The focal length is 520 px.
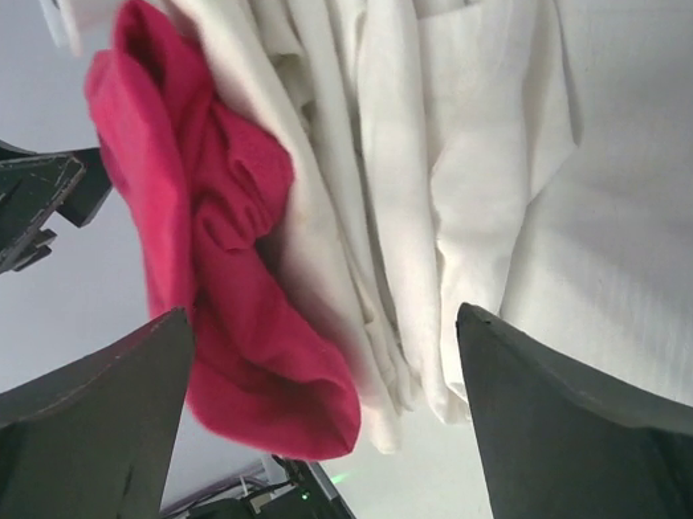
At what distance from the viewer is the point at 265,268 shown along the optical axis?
0.676ft

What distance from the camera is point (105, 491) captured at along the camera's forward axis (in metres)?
0.09

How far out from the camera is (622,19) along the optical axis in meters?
0.12

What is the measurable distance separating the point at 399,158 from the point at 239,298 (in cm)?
7.6

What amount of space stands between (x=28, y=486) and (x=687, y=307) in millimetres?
143

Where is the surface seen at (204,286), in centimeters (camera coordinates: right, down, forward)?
(-5.1, 1.0, 18.5)

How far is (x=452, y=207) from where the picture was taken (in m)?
0.17

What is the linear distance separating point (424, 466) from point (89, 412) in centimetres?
25.9

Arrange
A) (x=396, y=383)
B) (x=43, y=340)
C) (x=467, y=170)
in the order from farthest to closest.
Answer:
1. (x=43, y=340)
2. (x=396, y=383)
3. (x=467, y=170)

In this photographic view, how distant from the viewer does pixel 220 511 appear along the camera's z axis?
22.92 inches

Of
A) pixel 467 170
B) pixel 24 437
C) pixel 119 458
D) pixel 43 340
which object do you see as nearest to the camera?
pixel 24 437

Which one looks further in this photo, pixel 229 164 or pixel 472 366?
pixel 229 164

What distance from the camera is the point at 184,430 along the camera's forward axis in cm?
88.1

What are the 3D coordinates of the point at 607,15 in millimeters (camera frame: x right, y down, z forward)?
(62, -58, 123)

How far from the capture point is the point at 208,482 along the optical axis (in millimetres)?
944

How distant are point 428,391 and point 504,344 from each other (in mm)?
117

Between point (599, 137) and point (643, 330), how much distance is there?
0.05 meters

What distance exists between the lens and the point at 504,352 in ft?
0.37

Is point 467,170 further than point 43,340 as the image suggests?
No

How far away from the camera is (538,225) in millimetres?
165

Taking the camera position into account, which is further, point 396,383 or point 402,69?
point 396,383

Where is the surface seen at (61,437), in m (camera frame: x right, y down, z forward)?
(-0.042, 0.026, 0.074)

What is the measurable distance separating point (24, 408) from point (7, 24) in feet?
2.08
